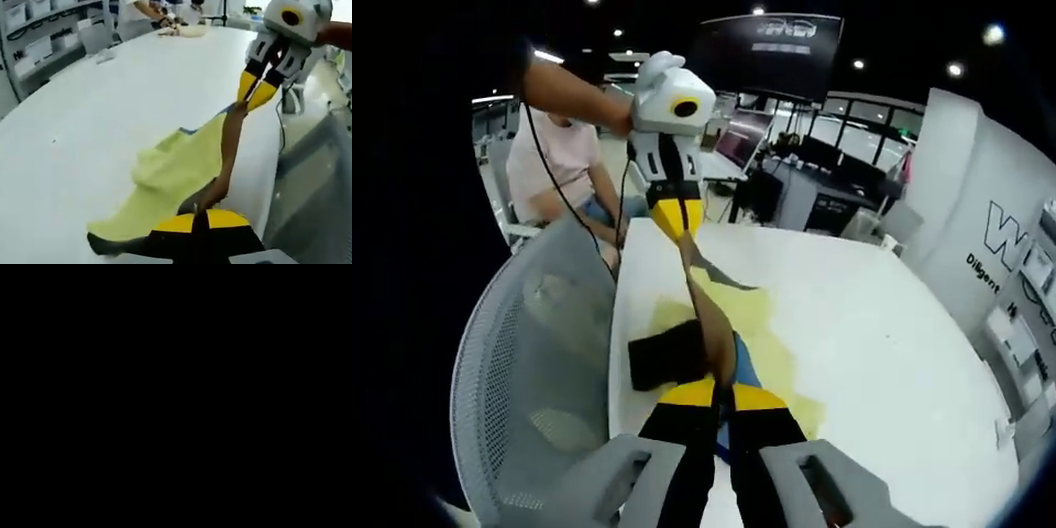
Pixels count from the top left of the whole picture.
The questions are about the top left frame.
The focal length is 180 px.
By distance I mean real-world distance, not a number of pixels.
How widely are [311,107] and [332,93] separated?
2.868 ft

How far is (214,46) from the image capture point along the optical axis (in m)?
1.027

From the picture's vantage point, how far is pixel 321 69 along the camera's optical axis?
2.754 m

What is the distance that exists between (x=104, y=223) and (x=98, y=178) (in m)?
0.113

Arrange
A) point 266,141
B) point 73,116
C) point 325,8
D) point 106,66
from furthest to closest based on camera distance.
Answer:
1. point 106,66
2. point 73,116
3. point 266,141
4. point 325,8

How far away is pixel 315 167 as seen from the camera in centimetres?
25.3

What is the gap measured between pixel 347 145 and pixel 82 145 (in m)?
0.592

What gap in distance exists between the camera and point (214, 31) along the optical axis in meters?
1.463

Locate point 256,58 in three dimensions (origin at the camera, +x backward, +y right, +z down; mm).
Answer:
(-206, 105, -99)

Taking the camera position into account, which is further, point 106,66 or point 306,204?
point 106,66

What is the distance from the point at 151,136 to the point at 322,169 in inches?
15.30

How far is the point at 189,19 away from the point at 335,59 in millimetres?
3642

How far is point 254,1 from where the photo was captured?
3858mm

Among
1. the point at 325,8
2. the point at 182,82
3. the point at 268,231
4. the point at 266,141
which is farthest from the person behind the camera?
the point at 182,82

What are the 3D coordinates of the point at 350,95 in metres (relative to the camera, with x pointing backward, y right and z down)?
(-1.112, 1.733, -0.367)

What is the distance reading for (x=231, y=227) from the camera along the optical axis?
0.261 ft

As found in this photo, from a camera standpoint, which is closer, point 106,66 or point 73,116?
point 73,116

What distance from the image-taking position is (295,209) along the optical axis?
0.811 feet

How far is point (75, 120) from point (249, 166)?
1.775ft

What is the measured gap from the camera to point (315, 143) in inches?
10.74

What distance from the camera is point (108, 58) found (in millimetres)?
968

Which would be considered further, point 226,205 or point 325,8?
point 226,205

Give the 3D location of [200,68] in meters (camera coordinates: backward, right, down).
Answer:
(-0.753, 0.107, -0.282)
